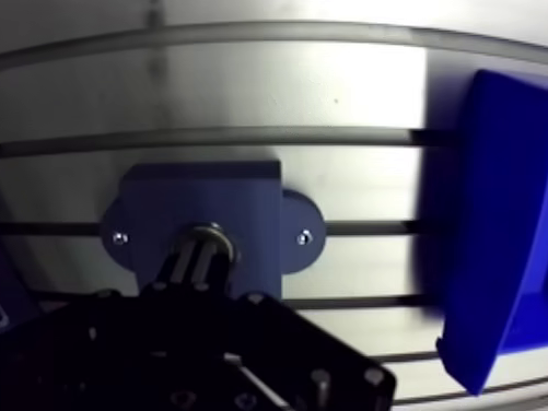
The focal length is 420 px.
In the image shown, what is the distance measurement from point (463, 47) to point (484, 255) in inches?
4.04

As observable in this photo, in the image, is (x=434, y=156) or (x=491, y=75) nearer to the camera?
(x=491, y=75)

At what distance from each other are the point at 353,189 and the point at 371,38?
2.98 inches

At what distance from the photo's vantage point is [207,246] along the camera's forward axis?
17.1cm

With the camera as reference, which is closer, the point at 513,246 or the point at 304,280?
the point at 513,246

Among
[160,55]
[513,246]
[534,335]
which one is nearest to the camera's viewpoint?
[513,246]

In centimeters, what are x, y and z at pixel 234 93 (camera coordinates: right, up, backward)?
(-1.8, 5.2, -18.9)

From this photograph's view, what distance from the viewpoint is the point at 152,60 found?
18.2cm

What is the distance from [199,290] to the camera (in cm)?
13.1

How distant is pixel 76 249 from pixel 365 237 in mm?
166

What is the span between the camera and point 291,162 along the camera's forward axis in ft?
0.669

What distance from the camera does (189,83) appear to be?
0.187 meters

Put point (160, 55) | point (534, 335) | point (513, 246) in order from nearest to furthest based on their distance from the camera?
point (513, 246) → point (160, 55) → point (534, 335)

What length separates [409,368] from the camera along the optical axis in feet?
0.871

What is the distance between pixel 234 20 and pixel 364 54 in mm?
61

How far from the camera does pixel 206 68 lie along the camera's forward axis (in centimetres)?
18.4

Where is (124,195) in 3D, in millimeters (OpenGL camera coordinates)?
(-69, 5, -185)

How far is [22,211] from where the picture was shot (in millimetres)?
216

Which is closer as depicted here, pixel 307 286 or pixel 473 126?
pixel 473 126

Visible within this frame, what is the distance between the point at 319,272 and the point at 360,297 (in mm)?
37

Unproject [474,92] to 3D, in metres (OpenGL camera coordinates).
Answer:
(0.098, 0.056, -0.185)

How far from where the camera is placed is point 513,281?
0.486 ft

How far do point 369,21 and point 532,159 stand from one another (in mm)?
93
